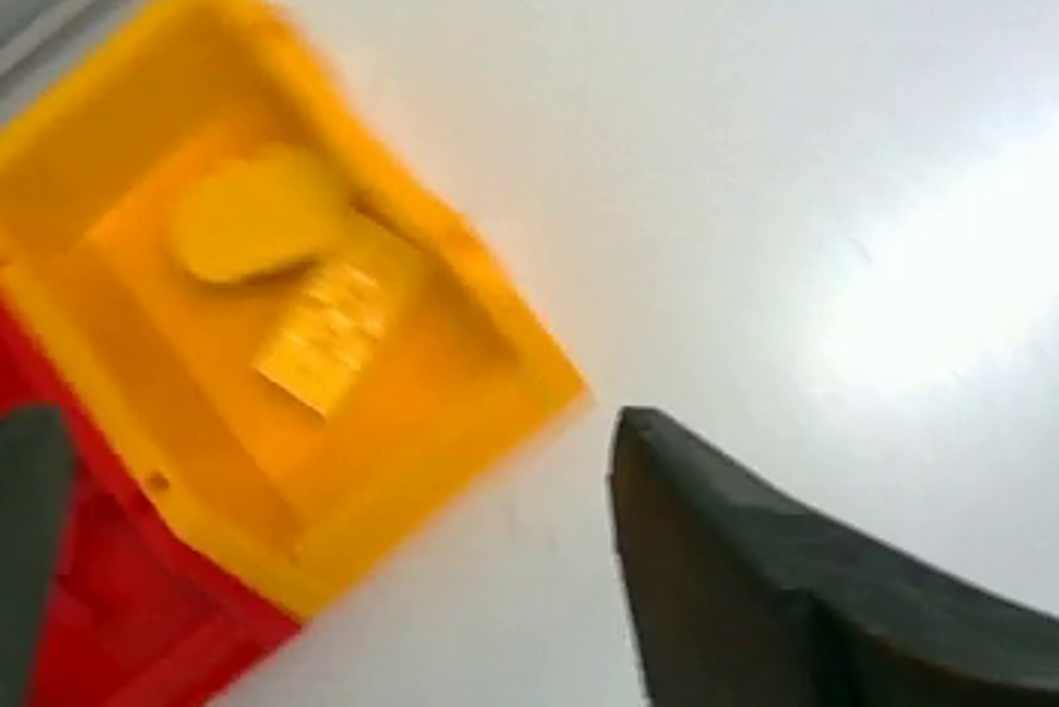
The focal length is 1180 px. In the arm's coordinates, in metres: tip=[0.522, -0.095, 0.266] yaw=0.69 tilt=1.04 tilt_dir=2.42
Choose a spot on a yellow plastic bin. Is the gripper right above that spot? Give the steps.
Yellow plastic bin: pixel (296, 407)
Spot straight below the gripper: (562, 448)
Offset right in the picture ≈ -0.092 m
Offset up in the picture ≈ 0.015 m
Picture right, in the arm's axes = (cos(yaw), sin(yaw)) = (cos(0.69), sin(0.69)) = (0.771, 0.637)
Picture up, in the arm's axes = (-sin(yaw), cos(yaw)) = (-0.637, 0.771)
Move = offset right × picture right + offset up × picture up = -0.092 × (0.771, 0.637) + 0.015 × (-0.637, 0.771) = (-0.080, -0.047) m
Target = tip + move = (0.522, -0.095) + (-0.080, -0.047) = (0.442, -0.142) m
Distance to move = √((-0.080)² + (-0.047)²) = 0.093 m
Lined up (within 0.02 m)? 0.093 ≥ 0.02, so no
